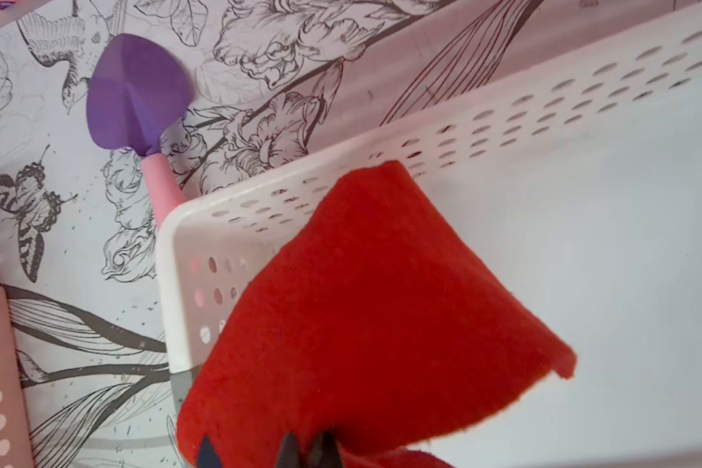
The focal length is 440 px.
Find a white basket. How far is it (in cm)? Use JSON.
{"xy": [690, 184], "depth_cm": 20.5}
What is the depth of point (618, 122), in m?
0.216
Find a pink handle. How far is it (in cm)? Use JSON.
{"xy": [157, 173], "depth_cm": 27.0}
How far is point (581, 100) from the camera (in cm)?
18.8
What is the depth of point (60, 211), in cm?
32.3
